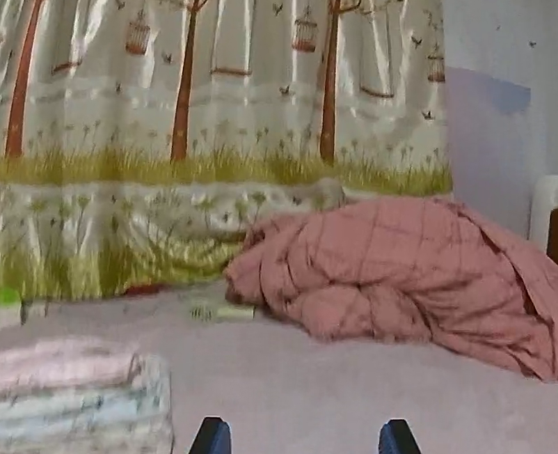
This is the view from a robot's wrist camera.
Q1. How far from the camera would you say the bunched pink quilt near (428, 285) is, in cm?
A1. 91.0

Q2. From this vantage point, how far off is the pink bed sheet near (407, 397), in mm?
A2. 621

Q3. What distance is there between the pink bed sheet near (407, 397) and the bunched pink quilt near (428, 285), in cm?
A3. 34.7

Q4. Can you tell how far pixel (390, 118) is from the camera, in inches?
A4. 51.5

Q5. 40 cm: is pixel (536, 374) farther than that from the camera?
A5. Yes

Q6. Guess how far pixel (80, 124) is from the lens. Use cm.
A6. 105.5

